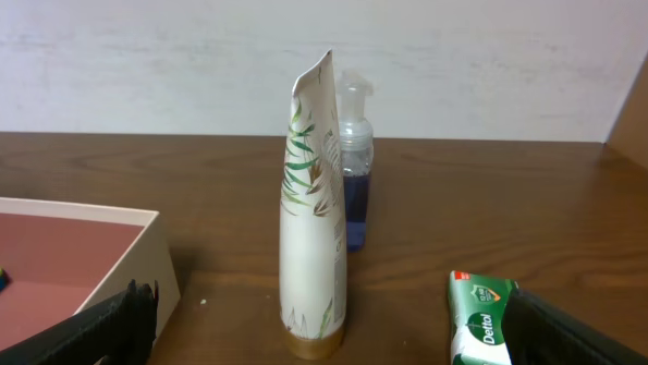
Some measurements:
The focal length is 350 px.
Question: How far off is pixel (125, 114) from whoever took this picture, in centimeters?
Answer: Roughly 58.1 centimeters from the viewpoint.

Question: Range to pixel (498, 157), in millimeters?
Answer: That's 571 millimeters.

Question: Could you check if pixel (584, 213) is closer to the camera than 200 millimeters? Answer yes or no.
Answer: No.

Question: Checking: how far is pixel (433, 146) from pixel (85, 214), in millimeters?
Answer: Roughly 503 millimeters in a straight line.

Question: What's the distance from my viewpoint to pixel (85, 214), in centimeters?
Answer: Looks like 26.7 centimeters.

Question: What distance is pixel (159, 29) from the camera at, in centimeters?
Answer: Roughly 51.8 centimeters from the viewpoint.

